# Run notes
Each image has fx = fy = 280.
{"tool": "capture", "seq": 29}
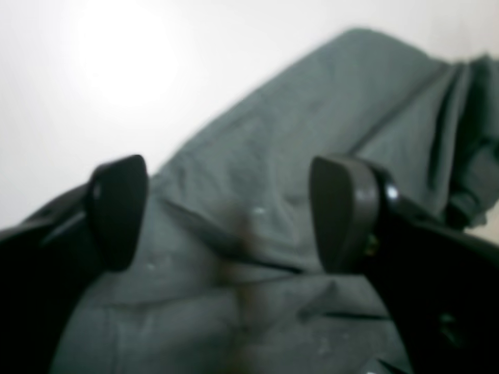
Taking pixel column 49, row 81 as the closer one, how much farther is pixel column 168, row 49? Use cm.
2.7
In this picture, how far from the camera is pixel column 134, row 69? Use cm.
13.6
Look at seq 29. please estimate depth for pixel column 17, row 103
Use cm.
11.1
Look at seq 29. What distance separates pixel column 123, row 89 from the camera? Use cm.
13.4
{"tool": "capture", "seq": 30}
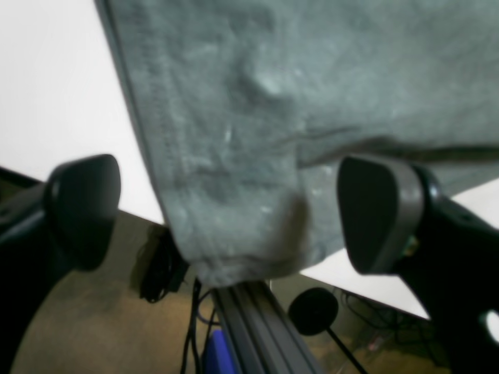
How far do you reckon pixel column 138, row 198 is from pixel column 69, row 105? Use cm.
4.4
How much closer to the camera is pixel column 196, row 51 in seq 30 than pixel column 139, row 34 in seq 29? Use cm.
2.7
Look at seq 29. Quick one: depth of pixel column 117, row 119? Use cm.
13.4
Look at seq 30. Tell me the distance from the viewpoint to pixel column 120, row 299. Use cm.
84.7
